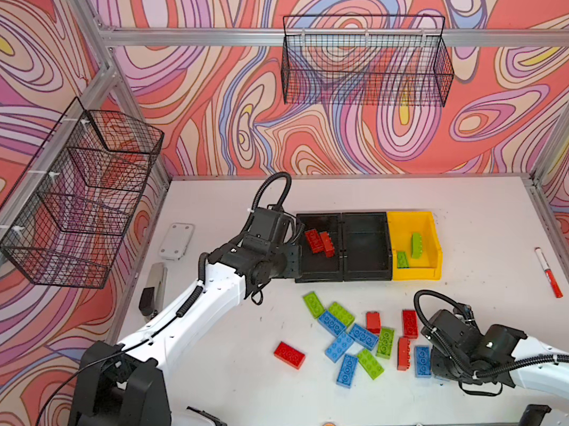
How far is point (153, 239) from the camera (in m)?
1.10
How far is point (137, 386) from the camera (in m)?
0.41
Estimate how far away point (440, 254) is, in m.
0.97
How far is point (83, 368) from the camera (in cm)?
42.4
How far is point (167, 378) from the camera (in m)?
0.46
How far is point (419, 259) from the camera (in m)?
1.04
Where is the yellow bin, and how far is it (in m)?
(402, 226), 1.078 m
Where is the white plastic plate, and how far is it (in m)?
(178, 237), 1.073 m
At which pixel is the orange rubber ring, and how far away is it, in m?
(328, 425), 0.771 m
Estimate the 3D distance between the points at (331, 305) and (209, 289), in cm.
45.6
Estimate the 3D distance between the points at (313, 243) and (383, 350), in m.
0.34
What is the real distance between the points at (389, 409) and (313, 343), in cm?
21.2
